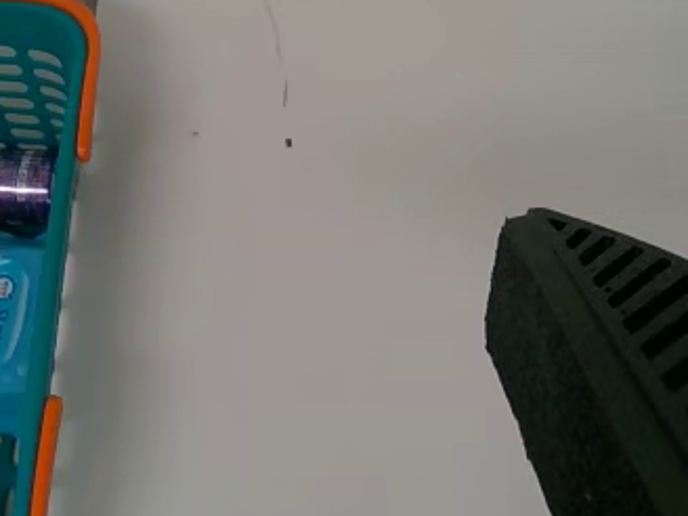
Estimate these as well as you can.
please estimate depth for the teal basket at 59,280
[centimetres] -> Measured from the camera, the teal basket at 59,280 is 39.9cm away.
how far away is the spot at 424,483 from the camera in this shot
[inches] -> The distance between the lens and the spot at 424,483 is 17.3in.
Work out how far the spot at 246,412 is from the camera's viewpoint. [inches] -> The distance between the lens and the spot at 246,412 is 17.4in.
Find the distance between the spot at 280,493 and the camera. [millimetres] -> The spot at 280,493 lies at roughly 430mm from the camera.
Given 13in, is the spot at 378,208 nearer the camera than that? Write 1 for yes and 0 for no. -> 0
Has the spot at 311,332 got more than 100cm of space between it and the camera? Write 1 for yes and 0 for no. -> 0
